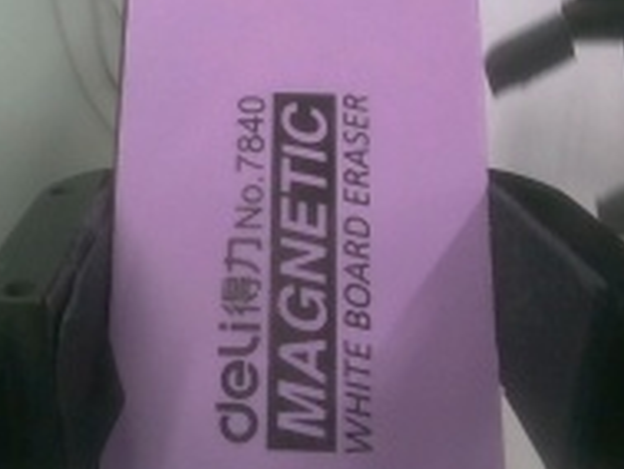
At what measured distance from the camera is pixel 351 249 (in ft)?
0.276

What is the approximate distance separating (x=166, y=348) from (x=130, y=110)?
1.12 inches

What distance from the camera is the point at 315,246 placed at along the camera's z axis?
0.084 m

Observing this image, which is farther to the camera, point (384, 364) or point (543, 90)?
point (543, 90)

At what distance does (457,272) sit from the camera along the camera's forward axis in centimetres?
8.6

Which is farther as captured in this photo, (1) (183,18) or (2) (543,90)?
(2) (543,90)

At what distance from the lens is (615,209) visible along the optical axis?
26.5 centimetres

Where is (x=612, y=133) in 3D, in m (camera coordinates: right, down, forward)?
(0.160, -0.055, 0.404)

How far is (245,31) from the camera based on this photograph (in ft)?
0.285

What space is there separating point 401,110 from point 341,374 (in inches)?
1.25

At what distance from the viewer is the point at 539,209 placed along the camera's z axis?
0.267 feet

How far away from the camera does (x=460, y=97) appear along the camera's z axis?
0.088 m

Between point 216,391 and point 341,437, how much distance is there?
0.048ft

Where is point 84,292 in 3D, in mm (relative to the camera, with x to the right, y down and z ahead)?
(-24, 6, 72)

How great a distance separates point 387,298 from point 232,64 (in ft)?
0.110

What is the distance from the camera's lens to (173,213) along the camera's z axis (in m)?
0.083

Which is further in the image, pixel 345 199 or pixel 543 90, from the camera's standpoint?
pixel 543 90

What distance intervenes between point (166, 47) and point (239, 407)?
0.043m

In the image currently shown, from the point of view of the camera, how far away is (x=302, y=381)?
0.081 m

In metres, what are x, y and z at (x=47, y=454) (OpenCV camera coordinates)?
(-0.025, 0.020, 0.066)

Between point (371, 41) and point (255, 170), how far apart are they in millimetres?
22
